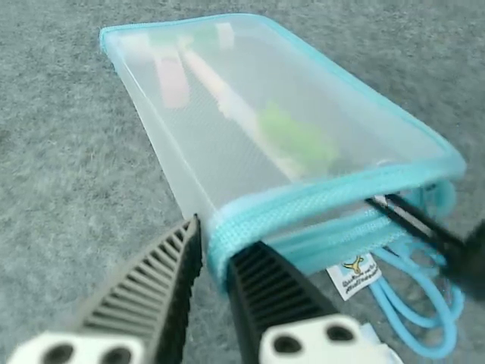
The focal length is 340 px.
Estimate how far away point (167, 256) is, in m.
0.105
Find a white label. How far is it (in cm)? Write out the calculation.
Pixel: (350, 275)
Opposite edges: (334, 285), (376, 262)
Size in the image = √((376 − 334)² + (285 − 262)²) = 48 px
Real size ≈ 2.5 cm
Depth = focal length × real size ÷ size in the image = 340 × 2.5 ÷ 48 = 17.7 cm
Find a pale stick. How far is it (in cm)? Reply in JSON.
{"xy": [228, 102], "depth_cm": 20.1}
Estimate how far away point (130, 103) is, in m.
0.201
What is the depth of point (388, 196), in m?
0.137
